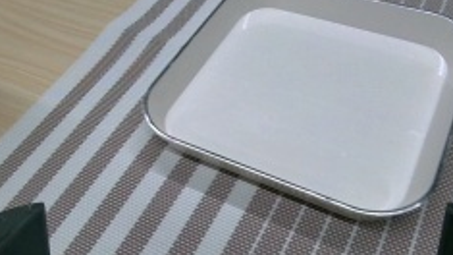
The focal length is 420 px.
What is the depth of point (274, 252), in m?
0.191
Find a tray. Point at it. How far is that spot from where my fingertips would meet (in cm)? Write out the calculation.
Where the fingertips would meet: at (238, 213), depth ~ 11.2 cm
Tray: at (307, 91), depth ~ 24.4 cm
Ahead = object depth - fingertip depth = 24.4 - 11.2 = 13.2 cm
Right of the fingertips ~ 5.0 cm
Down from the fingertips ~ -6.3 cm
Straight-line distance = sqrt(ahead**2 + right**2 + down**2) = sqrt(13.2**2 + 5.0**2 + (-6.3)**2) = 15.5 cm
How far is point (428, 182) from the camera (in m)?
0.190
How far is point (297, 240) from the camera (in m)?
0.194
